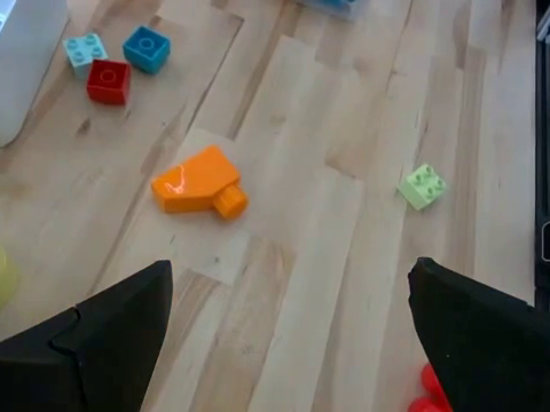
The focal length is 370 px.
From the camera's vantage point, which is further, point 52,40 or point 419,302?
point 52,40

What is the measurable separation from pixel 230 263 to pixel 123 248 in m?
0.087

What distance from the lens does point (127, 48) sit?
33.4cm

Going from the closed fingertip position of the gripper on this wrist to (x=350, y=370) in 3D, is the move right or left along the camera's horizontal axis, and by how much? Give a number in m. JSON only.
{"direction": "right", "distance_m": 0.055}

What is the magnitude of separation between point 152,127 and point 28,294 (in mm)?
171

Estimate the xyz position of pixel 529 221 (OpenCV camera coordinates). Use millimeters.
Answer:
(264, 16, 397)

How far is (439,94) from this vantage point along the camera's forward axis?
43.8 cm

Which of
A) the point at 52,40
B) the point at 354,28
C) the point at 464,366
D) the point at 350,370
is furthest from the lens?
the point at 354,28

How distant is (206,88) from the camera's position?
14.37 inches

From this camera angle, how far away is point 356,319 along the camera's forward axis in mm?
313

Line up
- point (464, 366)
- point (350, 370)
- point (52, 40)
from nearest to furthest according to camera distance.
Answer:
1. point (464, 366)
2. point (350, 370)
3. point (52, 40)

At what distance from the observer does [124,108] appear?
1.102 ft

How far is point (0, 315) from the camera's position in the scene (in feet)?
0.823

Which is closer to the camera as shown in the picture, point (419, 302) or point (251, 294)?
point (419, 302)

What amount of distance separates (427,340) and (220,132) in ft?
0.951

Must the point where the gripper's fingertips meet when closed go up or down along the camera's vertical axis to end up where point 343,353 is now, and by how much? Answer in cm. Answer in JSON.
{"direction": "down", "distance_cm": 9.8}

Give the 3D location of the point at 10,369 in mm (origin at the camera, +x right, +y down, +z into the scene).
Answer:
(-33, 21, 44)

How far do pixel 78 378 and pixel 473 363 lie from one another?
0.252 ft

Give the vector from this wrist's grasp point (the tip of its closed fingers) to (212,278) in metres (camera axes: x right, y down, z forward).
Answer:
(-0.055, 0.039, 0.187)

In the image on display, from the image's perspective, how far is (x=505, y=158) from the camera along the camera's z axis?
42.3 cm

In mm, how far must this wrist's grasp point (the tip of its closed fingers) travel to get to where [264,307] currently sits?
199

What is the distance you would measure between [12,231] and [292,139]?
0.833 feet

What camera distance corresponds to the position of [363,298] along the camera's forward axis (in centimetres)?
32.2

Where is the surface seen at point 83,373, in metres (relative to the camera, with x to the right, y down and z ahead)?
(-0.032, 0.028, 0.060)

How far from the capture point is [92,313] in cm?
7.0

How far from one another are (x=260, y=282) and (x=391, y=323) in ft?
0.385
